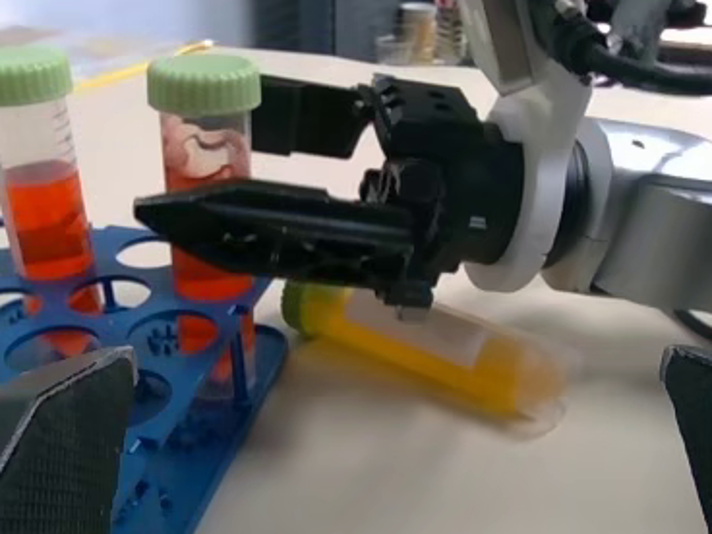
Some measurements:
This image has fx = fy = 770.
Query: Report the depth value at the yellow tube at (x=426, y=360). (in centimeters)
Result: 28.1 cm
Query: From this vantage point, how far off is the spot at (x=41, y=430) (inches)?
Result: 2.8 in
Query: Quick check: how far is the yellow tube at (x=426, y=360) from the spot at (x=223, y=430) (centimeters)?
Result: 7.8 cm
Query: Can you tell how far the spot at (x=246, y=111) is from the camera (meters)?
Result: 0.242 m
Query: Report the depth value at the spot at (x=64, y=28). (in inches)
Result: 37.1 in
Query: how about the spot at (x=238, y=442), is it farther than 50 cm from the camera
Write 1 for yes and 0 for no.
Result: 0
